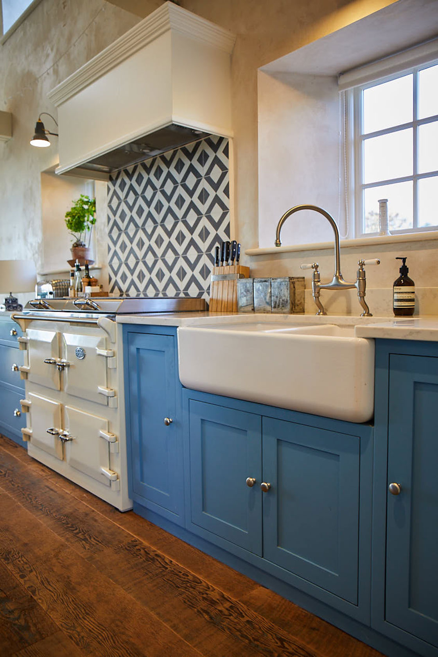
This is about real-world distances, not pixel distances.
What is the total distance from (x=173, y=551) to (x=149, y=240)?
1.94m

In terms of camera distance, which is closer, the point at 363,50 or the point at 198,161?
the point at 363,50

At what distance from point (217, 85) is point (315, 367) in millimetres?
1831

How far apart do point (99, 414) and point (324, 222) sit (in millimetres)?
1482

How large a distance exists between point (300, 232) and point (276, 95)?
0.69m

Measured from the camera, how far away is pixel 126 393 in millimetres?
2133

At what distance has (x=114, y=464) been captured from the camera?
2.18 metres

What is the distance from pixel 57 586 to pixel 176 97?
2.12 metres

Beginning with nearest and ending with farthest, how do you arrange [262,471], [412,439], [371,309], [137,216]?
[412,439] → [262,471] → [371,309] → [137,216]

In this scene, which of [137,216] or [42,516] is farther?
[137,216]

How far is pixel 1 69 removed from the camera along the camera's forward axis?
5172 mm

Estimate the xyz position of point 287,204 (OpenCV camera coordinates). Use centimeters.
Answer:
(35, -63, 246)

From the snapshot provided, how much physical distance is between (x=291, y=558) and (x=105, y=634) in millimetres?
582

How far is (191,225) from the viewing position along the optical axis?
2828 millimetres

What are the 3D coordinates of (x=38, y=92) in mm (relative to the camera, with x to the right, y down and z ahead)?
(-1671, -2184, 4465)

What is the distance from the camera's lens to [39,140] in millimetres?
3795

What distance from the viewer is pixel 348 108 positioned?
239 cm

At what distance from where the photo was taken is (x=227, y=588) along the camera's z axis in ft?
5.21

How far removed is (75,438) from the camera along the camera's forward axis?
2436 mm

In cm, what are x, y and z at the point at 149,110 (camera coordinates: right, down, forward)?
(-35, -110, 244)

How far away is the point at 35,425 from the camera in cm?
284

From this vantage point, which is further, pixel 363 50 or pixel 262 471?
pixel 363 50

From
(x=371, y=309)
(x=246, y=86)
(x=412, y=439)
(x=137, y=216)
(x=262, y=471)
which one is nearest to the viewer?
(x=412, y=439)
